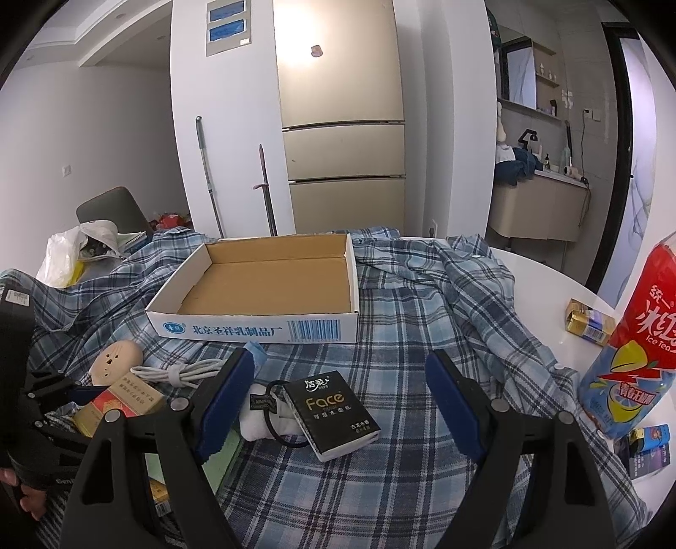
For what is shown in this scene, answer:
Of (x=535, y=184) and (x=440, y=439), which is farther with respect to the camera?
(x=535, y=184)

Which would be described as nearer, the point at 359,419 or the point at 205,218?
the point at 359,419

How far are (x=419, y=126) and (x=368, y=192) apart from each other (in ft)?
2.35

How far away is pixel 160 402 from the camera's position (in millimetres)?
166

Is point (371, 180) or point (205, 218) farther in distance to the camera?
point (205, 218)

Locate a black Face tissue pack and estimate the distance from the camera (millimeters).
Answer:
[332,416], 160 millimeters

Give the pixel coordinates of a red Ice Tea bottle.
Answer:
(634, 346)

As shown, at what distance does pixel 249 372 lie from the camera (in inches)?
4.02

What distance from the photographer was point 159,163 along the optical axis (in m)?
2.49

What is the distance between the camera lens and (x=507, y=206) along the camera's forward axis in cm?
114.5

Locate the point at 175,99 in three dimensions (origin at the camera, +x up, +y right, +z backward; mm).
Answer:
(1274, -1134, -1211)

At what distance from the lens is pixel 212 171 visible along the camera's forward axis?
152.6cm

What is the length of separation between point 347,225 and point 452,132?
699 millimetres

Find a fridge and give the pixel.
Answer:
[342, 127]

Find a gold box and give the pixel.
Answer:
[590, 323]

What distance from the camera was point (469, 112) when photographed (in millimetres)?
911

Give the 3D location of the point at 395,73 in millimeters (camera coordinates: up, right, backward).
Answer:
(862, 239, -797)

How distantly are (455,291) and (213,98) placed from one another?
5.956 ft

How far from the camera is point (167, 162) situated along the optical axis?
2.63 meters

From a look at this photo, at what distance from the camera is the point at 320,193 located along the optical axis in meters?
1.12

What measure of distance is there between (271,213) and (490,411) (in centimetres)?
142.2
